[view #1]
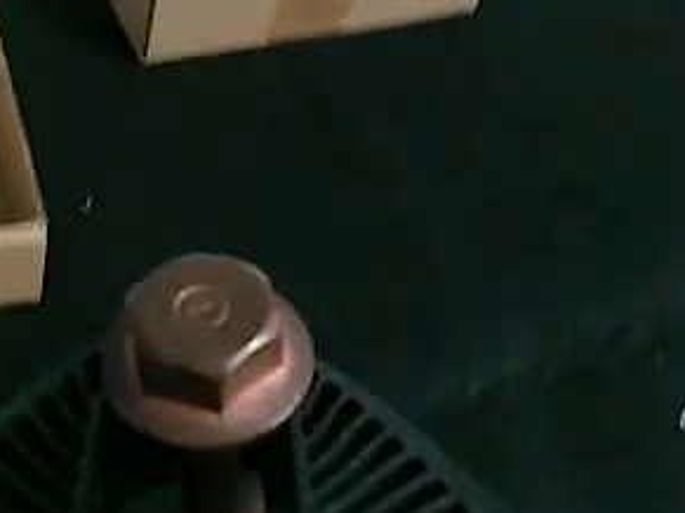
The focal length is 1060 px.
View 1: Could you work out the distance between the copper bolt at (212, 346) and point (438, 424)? roughly 288 millimetres
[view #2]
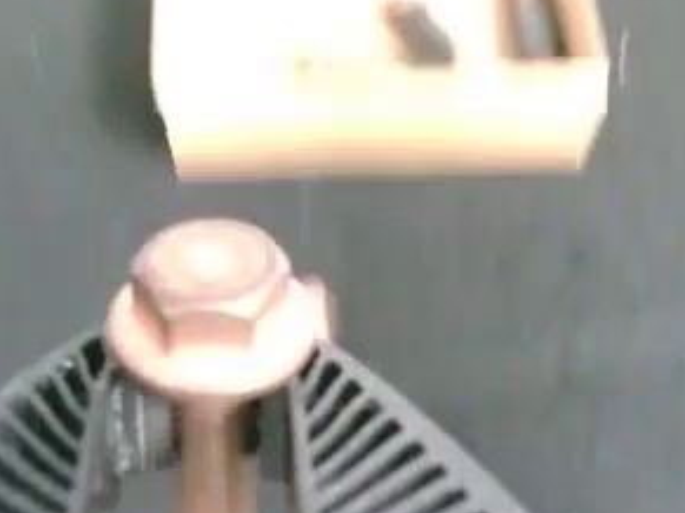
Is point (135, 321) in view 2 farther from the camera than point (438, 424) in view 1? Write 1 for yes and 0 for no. 0
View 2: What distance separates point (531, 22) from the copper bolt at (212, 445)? roughly 338 millimetres
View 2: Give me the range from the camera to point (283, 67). roughly 422 millimetres
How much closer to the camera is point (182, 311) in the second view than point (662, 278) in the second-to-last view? 349 millimetres
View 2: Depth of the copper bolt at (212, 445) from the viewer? roughly 119 millimetres
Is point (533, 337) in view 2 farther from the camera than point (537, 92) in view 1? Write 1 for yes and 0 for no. 0
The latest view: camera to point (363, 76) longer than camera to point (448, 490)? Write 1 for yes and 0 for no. 1
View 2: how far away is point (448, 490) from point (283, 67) roughly 340 millimetres
